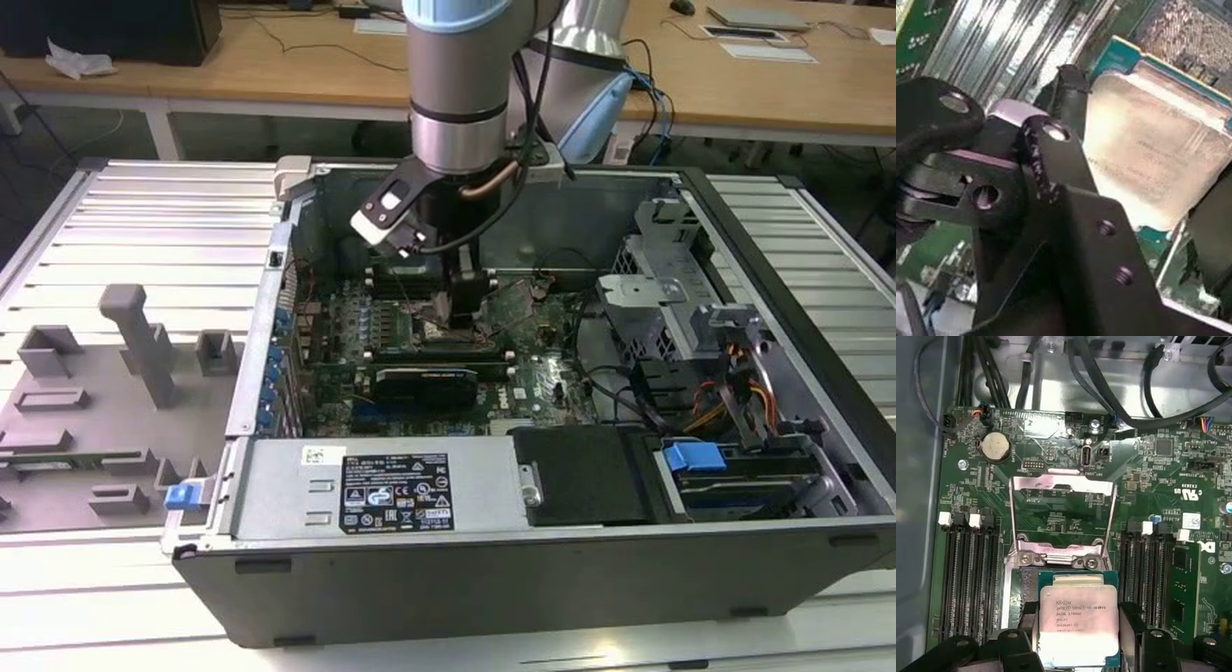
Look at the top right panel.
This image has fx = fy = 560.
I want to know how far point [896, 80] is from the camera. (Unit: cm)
17.2
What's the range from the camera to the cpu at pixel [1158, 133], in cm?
14.1
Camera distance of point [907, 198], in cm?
9.9
